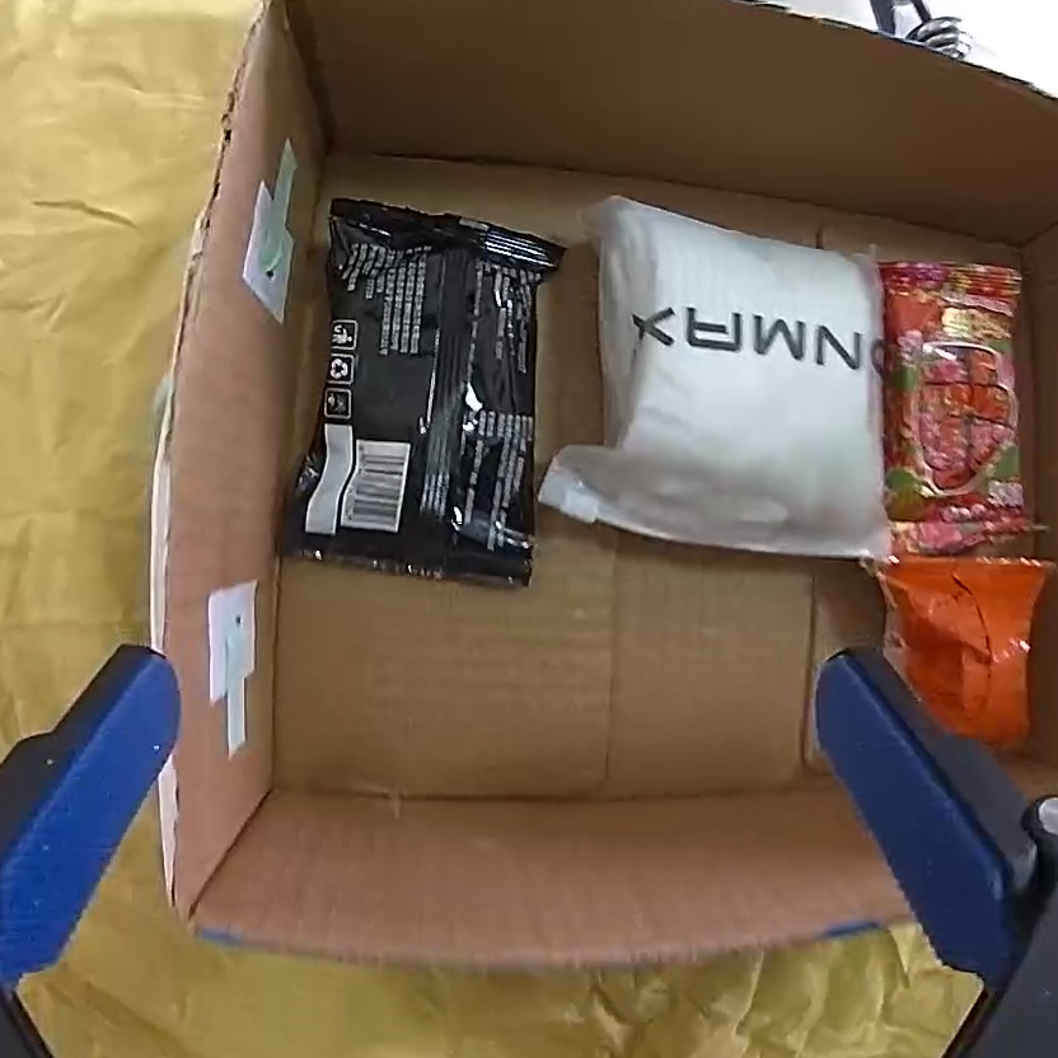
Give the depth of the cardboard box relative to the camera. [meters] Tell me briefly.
Looks like 0.259 metres.
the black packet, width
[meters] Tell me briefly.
Just about 0.070 metres.
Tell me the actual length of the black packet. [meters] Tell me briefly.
close to 0.121 metres
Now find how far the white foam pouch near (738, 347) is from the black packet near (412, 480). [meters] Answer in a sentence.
I'd say 0.111 metres.
